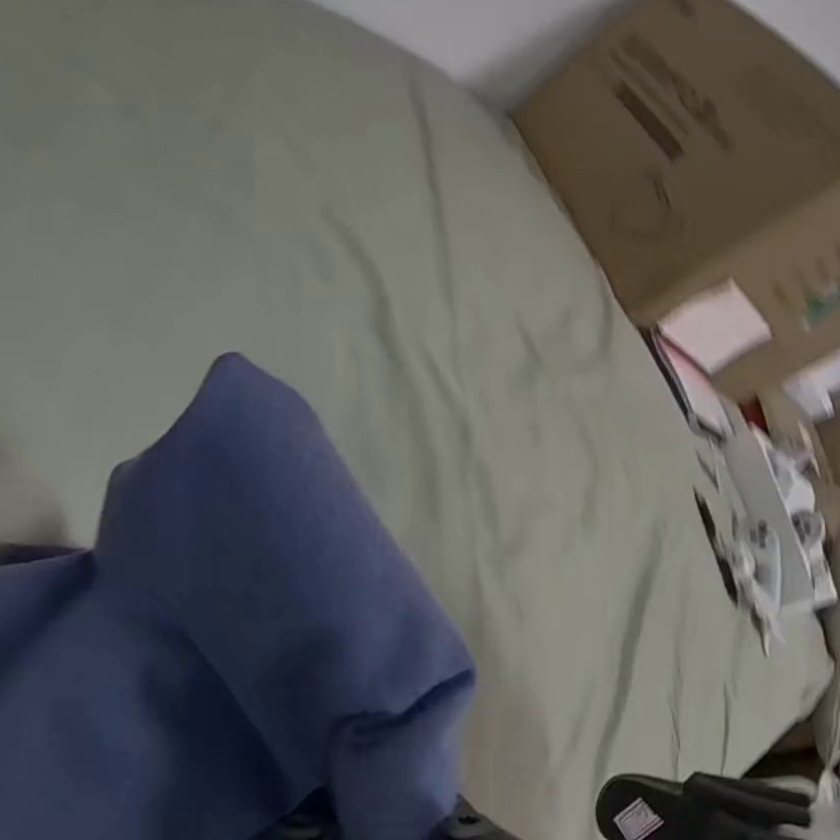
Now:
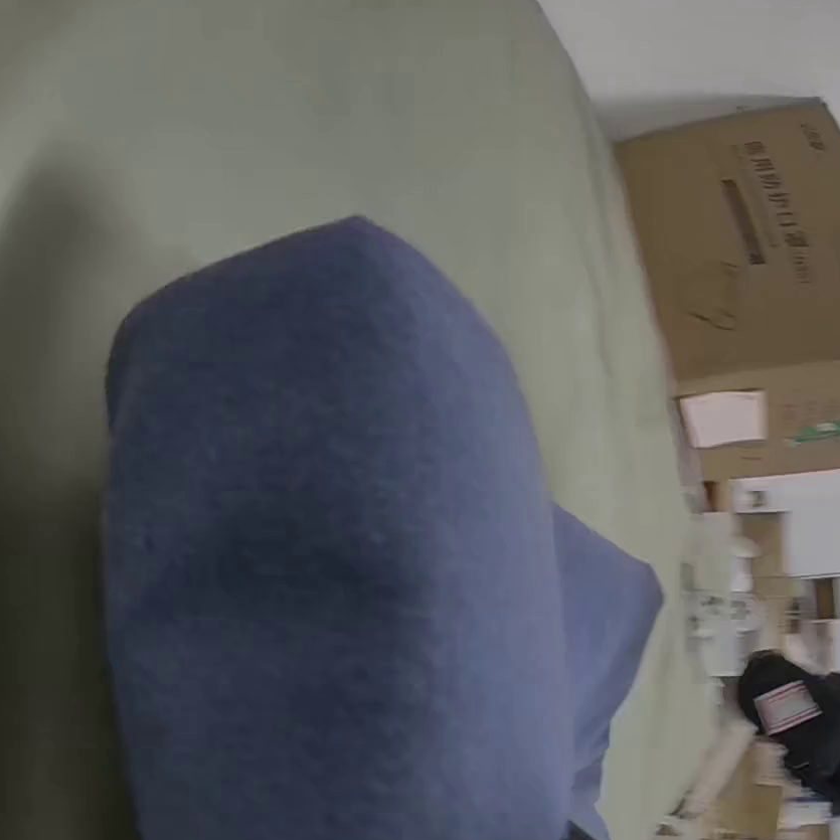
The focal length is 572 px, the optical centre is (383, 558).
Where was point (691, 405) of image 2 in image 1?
[670, 328]
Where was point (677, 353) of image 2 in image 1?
[625, 281]
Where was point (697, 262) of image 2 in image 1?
[616, 180]
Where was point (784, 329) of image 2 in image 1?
[724, 207]
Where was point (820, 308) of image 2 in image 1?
[753, 167]
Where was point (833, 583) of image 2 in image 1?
out of view
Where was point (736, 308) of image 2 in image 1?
[669, 208]
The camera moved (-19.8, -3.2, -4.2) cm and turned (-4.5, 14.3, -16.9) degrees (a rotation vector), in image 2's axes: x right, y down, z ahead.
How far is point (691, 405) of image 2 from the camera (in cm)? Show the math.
Same point in image 1: (670, 328)
Lens distortion: too large to triangulate
Depth ≈ 86.9 cm
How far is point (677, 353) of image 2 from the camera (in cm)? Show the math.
Same point in image 1: (625, 281)
Lens distortion: too large to triangulate
Depth ≈ 81.9 cm
